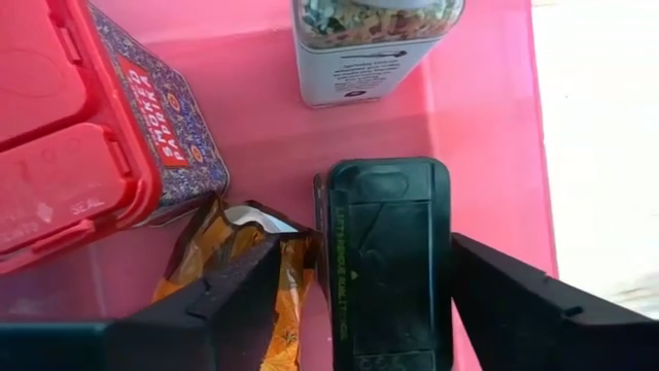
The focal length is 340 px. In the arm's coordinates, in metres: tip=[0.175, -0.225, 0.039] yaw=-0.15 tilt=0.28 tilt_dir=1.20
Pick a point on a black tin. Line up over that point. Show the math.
Black tin: at (389, 257)
Going straight down, the gripper lands at: (363, 246)
Gap right in the image ≈ 0.002 m
Gap up in the image ≈ 0.005 m (measured in the arm's xy plane; from this camera angle, the point appears below the landing spot)
Image right, in the arm's axes = (cos(yaw), sin(yaw)) = (cos(-0.15), sin(-0.15)) = (0.989, -0.149)
Image up, in the arm's axes = (-sin(yaw), cos(yaw)) = (0.149, 0.989)
Move = gap right × image right + gap up × image up = 0.002 × (0.989, -0.149) + 0.005 × (0.149, 0.989) = (0.003, 0.005) m
New position = tip + move = (0.175, -0.225) + (0.003, 0.005) = (0.178, -0.220) m
Length of the move = √(0.003² + 0.005²) = 0.006 m
Lined up before the move (within 0.02 m)? 0.006 < 0.02, so yes
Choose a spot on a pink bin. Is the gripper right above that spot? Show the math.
Pink bin: at (494, 123)
Going straight down, the gripper lands at: (363, 246)
Gap right in the image ≈ 0.075 m
Gap up in the image ≈ 0.047 m
Image right, in the arm's axes = (cos(yaw), sin(yaw)) = (cos(-0.15), sin(-0.15)) = (0.989, -0.149)
Image up, in the arm's axes = (-sin(yaw), cos(yaw)) = (0.149, 0.989)
Move = gap right × image right + gap up × image up = 0.075 × (0.989, -0.149) + 0.047 × (0.149, 0.989) = (0.081, 0.035) m
New position = tip + move = (0.175, -0.225) + (0.081, 0.035) = (0.256, -0.190) m
Length of the move = √(0.081² + 0.035²) = 0.088 m
Lined up (within 0.02 m)? 0.088 ≥ 0.02, so no
